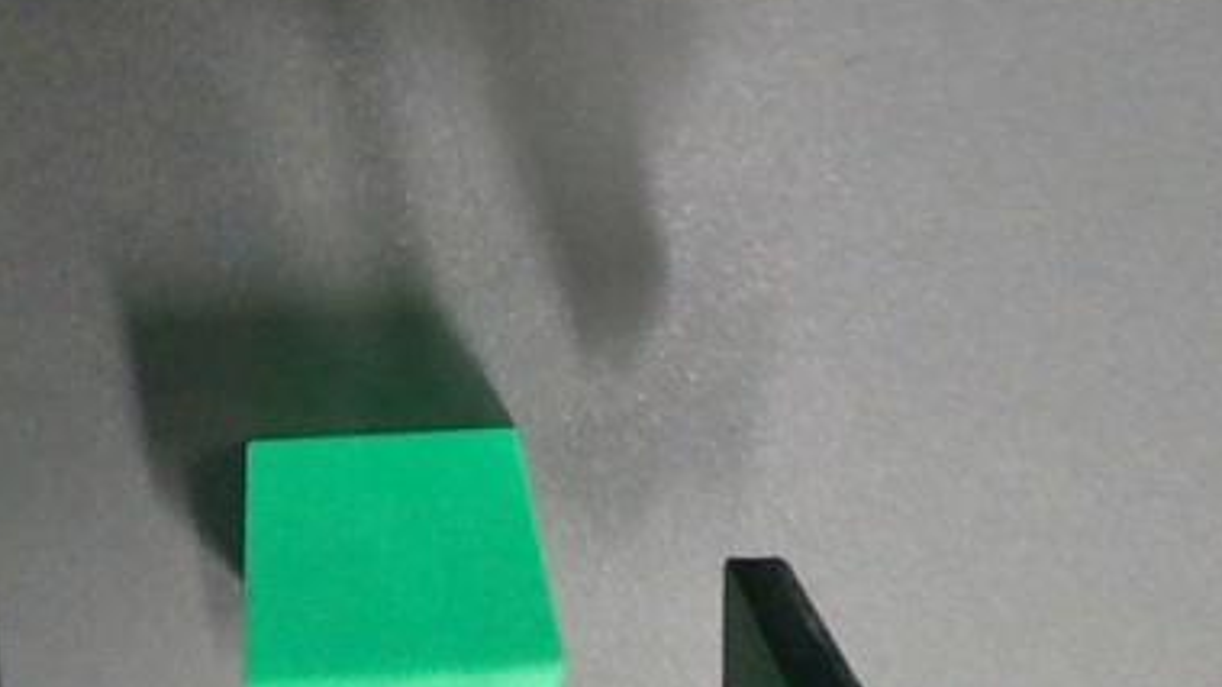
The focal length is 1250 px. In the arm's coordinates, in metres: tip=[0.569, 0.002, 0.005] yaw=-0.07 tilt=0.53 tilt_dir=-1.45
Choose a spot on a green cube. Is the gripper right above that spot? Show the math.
Green cube: pixel (394, 637)
Spot straight below the gripper: (363, 644)
Offset right in the image ≈ 0.003 m
Offset up in the image ≈ 0.025 m
Image right, in the arm's axes = (cos(yaw), sin(yaw)) = (cos(-0.07), sin(-0.07)) = (0.998, -0.070)
Image up, in the arm's axes = (-sin(yaw), cos(yaw)) = (0.070, 0.998)
Move = offset right × image right + offset up × image up = 0.003 × (0.998, -0.070) + 0.025 × (0.070, 0.998) = (0.005, 0.025) m
New position = tip + move = (0.569, 0.002) + (0.005, 0.025) = (0.574, 0.027) m
Length of the move = √(0.005² + 0.025²) = 0.025 m
Lined up (within 0.02 m)? 0.025 ≥ 0.02, so no
